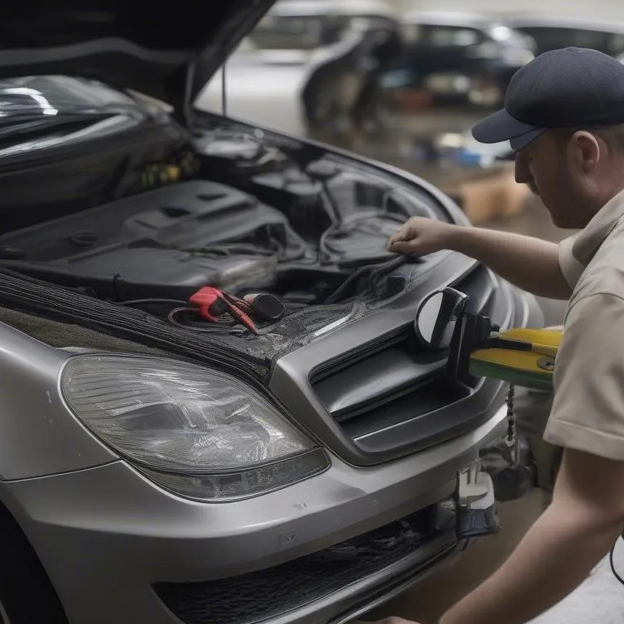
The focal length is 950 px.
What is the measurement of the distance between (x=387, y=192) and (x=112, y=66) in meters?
0.84

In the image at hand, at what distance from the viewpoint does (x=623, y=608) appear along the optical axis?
6.86ft

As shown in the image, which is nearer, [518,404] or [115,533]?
[115,533]

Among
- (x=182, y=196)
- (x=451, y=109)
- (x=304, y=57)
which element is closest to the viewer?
(x=182, y=196)

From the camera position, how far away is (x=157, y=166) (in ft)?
8.48

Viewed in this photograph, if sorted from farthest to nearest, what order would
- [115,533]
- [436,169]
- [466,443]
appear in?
1. [436,169]
2. [466,443]
3. [115,533]

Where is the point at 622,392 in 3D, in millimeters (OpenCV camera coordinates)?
(353, 92, 1067)

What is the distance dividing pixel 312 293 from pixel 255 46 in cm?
805

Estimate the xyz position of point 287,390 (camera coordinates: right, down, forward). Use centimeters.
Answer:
(-4, 13, 158)

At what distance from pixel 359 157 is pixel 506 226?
276 cm

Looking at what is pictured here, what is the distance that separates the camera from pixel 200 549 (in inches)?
54.6

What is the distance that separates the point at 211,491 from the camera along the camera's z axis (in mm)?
1449

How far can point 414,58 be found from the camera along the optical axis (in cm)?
1081

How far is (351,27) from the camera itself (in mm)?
9454

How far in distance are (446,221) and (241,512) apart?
1.19 meters

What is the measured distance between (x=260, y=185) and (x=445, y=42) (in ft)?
28.0

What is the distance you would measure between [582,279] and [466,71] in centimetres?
973

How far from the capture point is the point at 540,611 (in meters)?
1.15

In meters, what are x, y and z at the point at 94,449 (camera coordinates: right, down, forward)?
(-0.32, 0.20, 1.41)

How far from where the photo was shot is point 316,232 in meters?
2.53

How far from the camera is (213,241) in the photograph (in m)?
2.25

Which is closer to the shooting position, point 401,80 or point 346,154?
point 346,154

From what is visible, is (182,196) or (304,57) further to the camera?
(304,57)
